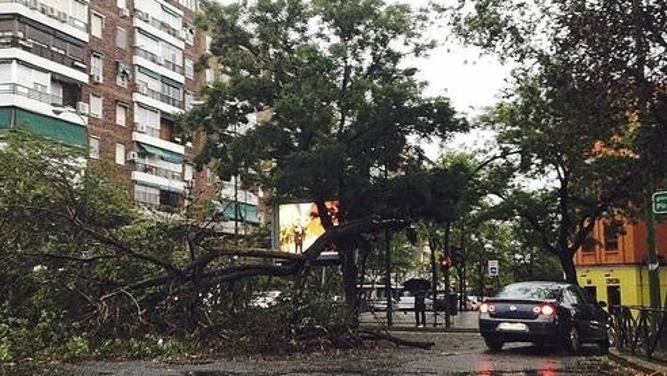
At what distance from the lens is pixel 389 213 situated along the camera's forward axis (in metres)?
27.7

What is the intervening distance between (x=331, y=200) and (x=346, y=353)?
11593mm

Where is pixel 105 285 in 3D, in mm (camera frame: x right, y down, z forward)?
(-4724, 2020, 17153)

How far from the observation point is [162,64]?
6088cm

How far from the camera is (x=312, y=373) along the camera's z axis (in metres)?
12.8

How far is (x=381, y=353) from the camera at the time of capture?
17225 mm

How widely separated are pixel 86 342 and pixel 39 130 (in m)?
32.0

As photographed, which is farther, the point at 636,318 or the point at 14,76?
the point at 14,76

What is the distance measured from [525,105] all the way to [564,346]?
6.73 meters

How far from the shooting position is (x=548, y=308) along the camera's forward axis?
58.7 ft

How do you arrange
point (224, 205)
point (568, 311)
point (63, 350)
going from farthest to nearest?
point (224, 205) → point (568, 311) → point (63, 350)

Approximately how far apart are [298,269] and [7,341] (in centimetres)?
652

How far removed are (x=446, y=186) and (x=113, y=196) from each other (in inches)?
458

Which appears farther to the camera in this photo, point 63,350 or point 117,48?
point 117,48

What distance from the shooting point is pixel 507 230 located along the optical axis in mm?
63911

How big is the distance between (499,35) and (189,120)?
1416 centimetres

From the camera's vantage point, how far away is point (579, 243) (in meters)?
36.4

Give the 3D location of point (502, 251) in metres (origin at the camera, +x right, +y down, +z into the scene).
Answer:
(13.78, 5.21, 69.21)

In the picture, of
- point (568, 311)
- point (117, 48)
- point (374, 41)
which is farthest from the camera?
point (117, 48)

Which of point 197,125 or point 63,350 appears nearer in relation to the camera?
point 63,350

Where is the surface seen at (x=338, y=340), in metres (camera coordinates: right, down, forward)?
(0.10, 3.20, 17.69)

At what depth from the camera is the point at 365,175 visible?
90.3 feet

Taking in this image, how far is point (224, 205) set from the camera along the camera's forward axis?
21.6 m
